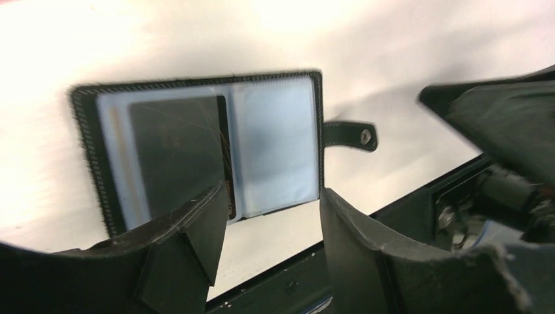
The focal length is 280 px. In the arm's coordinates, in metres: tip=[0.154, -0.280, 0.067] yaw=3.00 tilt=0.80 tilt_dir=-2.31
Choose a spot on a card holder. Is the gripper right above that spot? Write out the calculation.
Card holder: pixel (180, 134)
Going straight down, the gripper lands at: (238, 168)
Error right in the picture ~ -0.036 m
Error up in the picture ~ 0.027 m
Picture right, in the arm's axes = (cos(yaw), sin(yaw)) = (cos(3.00), sin(3.00)) = (-0.990, 0.141)
Picture up, in the arm's axes = (-sin(yaw), cos(yaw)) = (-0.141, -0.990)
Move = error right * picture right + error up * picture up = -0.036 * (-0.990, 0.141) + 0.027 * (-0.141, -0.990) = (0.032, -0.032) m
Target = tip + move = (0.154, -0.280) + (0.032, -0.032) = (0.186, -0.312) m
Length of the move = sqrt(0.032**2 + (-0.032)**2) = 0.045 m
Lined up (within 0.02 m)? 0.045 >= 0.02, so no
